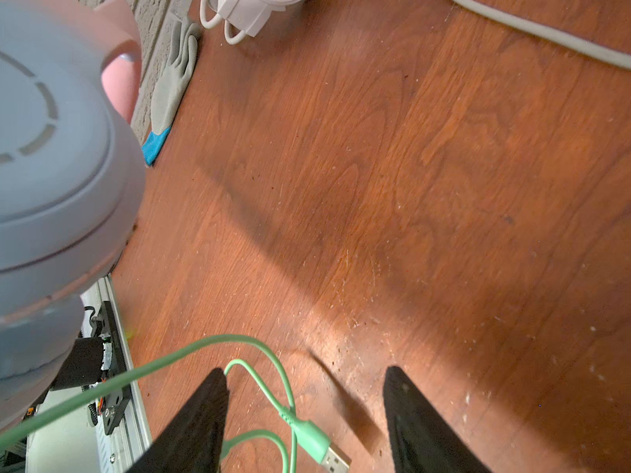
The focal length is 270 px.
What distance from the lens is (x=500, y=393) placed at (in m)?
0.121

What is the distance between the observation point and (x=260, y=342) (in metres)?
0.213

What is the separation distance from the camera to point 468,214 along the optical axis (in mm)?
139

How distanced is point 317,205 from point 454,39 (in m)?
0.126

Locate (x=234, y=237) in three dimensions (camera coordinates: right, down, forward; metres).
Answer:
(-0.081, 0.001, 0.262)

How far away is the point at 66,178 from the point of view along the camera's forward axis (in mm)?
62

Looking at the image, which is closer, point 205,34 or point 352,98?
point 352,98

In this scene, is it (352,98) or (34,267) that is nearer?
(34,267)

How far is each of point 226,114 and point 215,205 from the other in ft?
0.352

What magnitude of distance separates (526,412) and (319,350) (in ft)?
0.353

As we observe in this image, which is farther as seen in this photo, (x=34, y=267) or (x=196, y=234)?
(x=196, y=234)

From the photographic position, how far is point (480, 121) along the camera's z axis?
0.468 feet

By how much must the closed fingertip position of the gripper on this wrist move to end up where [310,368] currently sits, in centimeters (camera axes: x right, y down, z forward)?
(0.1, 3.6, 8.8)

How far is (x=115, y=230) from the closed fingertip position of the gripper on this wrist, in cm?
7.7

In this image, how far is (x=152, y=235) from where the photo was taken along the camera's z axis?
398mm

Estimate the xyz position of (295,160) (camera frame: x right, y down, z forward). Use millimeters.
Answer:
(-18, -61, 226)

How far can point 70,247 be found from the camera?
66mm

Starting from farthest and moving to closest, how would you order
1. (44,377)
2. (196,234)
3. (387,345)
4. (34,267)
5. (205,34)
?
(205,34) > (196,234) > (387,345) > (44,377) > (34,267)

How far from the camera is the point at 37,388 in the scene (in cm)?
11.0

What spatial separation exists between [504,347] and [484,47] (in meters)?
0.144

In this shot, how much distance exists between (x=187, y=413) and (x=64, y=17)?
0.122 metres

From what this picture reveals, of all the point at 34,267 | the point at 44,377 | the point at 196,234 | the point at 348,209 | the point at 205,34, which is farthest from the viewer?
the point at 205,34

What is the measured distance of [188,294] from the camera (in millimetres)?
299

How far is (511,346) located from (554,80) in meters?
0.115

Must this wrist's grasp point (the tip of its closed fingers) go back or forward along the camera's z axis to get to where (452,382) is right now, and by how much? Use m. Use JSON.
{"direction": "forward", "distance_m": 0.037}

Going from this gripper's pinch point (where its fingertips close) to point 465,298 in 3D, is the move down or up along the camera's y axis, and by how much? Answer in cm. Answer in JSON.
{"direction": "up", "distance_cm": 2.0}

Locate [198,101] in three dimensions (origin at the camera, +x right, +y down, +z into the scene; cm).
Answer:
(-16.8, -18.2, 37.1)
